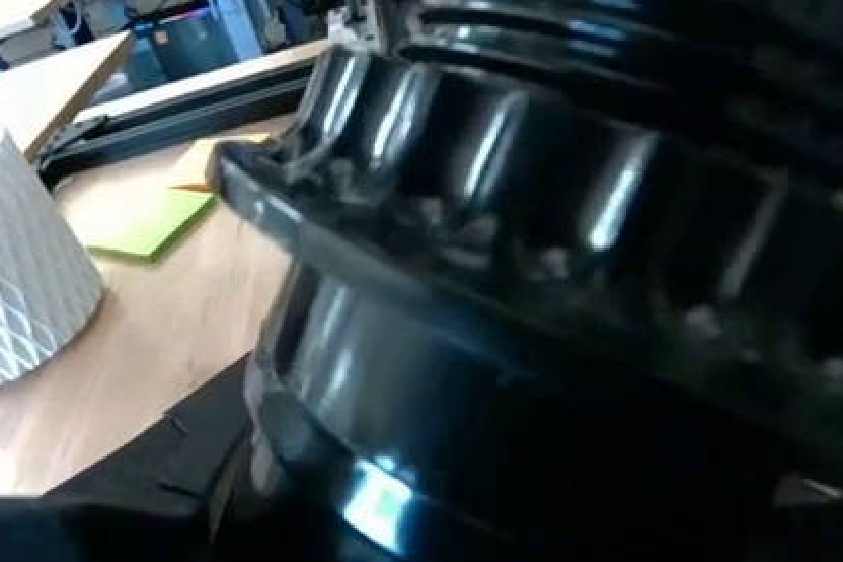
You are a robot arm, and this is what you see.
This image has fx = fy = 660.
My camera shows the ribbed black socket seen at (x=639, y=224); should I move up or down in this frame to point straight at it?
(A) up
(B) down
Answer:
A
